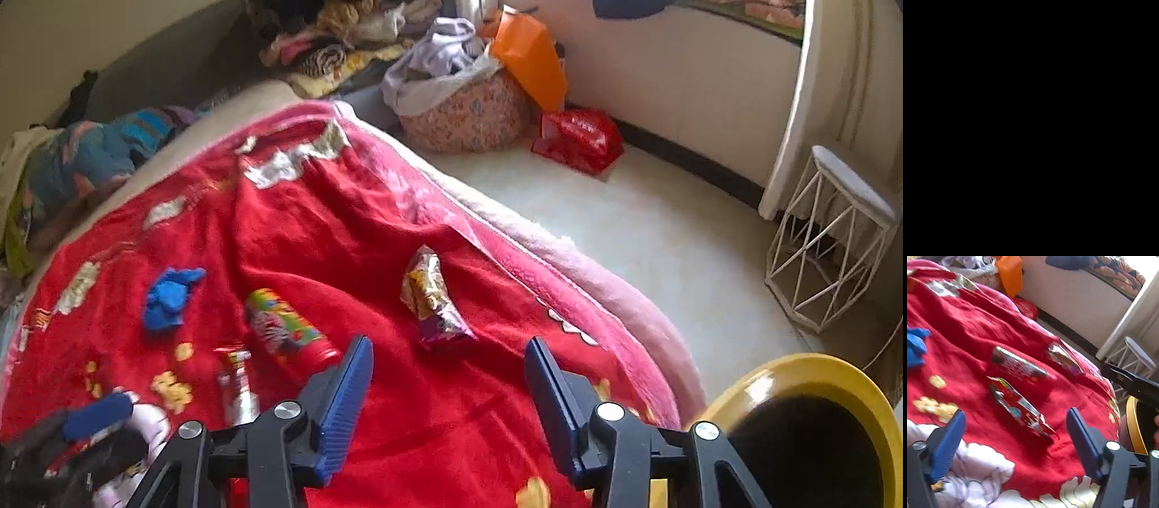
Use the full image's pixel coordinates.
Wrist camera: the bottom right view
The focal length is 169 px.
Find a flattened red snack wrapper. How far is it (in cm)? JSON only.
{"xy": [1019, 409], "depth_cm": 17.8}
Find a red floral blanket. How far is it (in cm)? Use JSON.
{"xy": [965, 325], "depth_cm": 23.7}
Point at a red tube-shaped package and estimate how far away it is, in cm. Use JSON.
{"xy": [1018, 365], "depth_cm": 21.4}
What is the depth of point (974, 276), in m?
1.113
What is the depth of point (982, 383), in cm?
20.2
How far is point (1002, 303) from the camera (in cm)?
35.0
